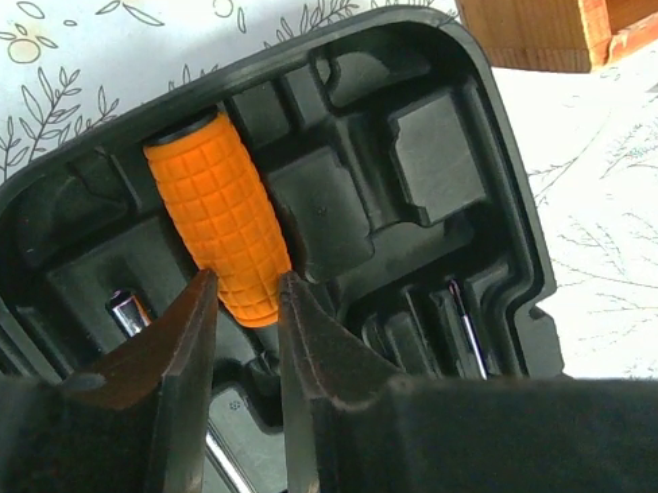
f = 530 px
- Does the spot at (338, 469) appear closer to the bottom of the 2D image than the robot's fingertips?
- yes
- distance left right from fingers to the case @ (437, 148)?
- 2.2 inches to the right
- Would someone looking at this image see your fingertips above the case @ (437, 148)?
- no
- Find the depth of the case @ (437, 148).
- 5.8 inches
